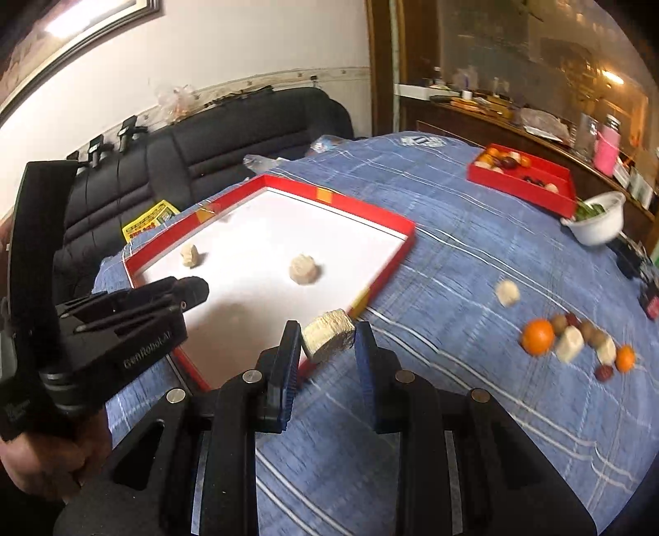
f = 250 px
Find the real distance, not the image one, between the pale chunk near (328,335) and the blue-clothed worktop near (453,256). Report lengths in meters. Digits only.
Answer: 0.225
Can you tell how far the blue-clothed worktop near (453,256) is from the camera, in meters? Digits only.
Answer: 0.269
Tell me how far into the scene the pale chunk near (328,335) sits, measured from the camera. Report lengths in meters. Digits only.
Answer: 0.106
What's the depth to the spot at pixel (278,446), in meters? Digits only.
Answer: 0.143
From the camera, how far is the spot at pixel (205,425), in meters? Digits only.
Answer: 0.061
